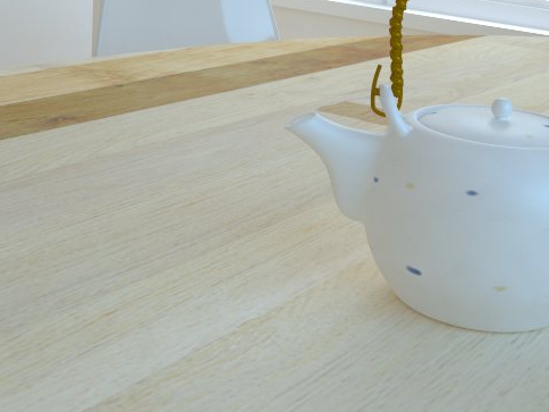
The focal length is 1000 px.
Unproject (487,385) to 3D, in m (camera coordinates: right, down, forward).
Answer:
(0.11, 0.09, 0.51)

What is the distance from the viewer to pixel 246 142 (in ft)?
2.98

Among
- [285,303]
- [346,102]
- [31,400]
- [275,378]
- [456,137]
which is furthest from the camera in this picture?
[346,102]

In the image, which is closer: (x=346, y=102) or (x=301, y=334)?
(x=301, y=334)

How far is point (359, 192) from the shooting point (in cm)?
58

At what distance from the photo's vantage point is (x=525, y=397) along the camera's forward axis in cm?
50

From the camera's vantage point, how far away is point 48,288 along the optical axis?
581mm

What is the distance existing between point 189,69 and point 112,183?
46cm

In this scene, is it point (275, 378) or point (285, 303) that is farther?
point (285, 303)

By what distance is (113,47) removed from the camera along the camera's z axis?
1.76 meters

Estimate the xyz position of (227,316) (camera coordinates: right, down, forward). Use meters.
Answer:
(-0.03, 0.06, 0.56)

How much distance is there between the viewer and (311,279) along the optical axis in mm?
619

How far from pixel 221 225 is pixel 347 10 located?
283 cm

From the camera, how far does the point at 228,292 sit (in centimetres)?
59

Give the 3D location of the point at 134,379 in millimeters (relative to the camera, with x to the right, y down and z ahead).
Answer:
(-66, 82, 490)

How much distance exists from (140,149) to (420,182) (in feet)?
1.26

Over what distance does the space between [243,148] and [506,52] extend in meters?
0.75

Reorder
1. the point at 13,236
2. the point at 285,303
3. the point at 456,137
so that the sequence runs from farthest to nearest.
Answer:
the point at 13,236, the point at 285,303, the point at 456,137

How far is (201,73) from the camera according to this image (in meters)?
1.19

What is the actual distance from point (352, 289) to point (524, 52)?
101 cm

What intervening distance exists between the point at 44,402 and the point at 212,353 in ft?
0.30

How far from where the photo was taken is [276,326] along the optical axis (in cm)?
55

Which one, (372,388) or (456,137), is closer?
(372,388)
